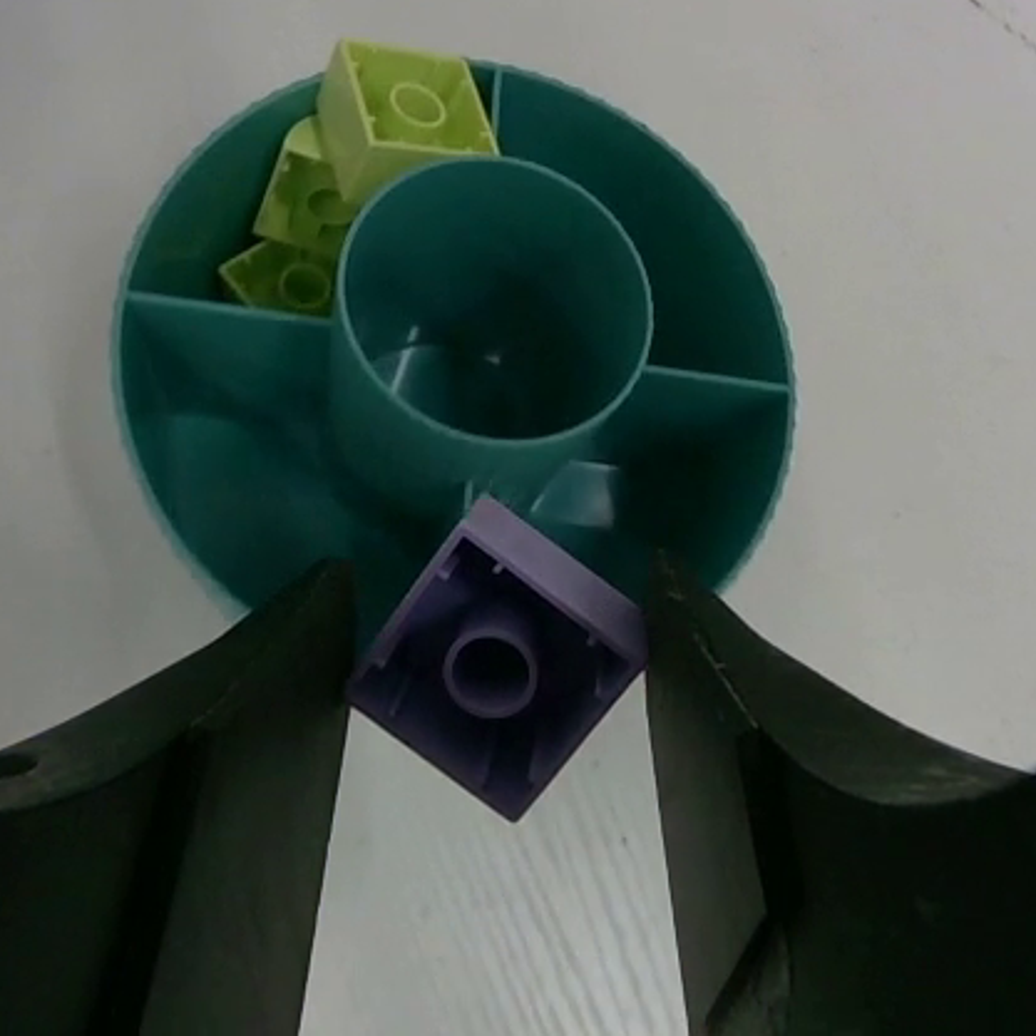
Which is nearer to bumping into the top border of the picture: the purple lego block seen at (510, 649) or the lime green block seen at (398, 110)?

The lime green block.

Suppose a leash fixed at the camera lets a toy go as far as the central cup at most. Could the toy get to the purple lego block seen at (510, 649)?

Yes.

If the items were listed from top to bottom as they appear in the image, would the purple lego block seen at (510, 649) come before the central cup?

No.

